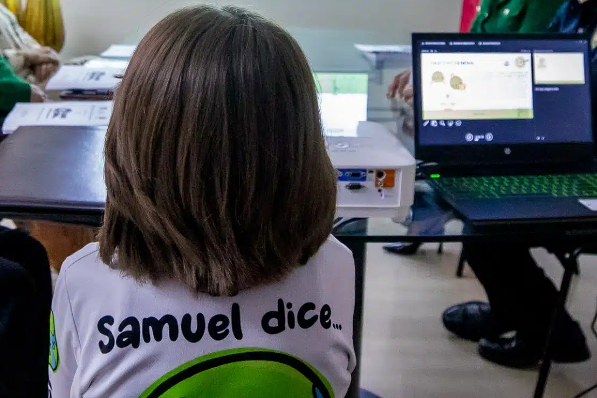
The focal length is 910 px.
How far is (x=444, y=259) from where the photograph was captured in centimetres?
335

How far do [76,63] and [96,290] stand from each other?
287 centimetres

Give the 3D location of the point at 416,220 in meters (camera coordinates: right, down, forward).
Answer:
(0.21, 0.04, 1.66)

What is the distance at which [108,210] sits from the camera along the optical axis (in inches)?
37.3

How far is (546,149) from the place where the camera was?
2.03 m

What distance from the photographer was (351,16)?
4.72 metres

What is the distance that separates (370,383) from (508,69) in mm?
901

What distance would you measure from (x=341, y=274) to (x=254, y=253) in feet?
0.50

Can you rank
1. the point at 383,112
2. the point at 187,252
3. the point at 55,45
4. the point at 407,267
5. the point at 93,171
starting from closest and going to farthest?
the point at 187,252, the point at 93,171, the point at 383,112, the point at 407,267, the point at 55,45

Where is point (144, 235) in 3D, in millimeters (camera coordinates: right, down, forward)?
(-159, 37, 931)

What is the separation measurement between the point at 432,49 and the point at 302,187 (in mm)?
1088

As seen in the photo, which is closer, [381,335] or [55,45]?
[381,335]

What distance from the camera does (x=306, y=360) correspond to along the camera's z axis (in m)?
0.97

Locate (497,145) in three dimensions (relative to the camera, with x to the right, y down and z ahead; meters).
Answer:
(0.42, -0.12, 1.99)

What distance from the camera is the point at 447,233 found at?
1.61 m

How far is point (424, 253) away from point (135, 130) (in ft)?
8.50

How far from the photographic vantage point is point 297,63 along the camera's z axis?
0.92m

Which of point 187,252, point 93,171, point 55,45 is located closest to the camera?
point 187,252

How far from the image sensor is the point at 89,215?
1422 mm

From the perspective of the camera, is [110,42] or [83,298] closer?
[83,298]

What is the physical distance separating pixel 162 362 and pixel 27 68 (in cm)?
253

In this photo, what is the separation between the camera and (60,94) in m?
2.67

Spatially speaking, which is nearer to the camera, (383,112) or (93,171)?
(93,171)
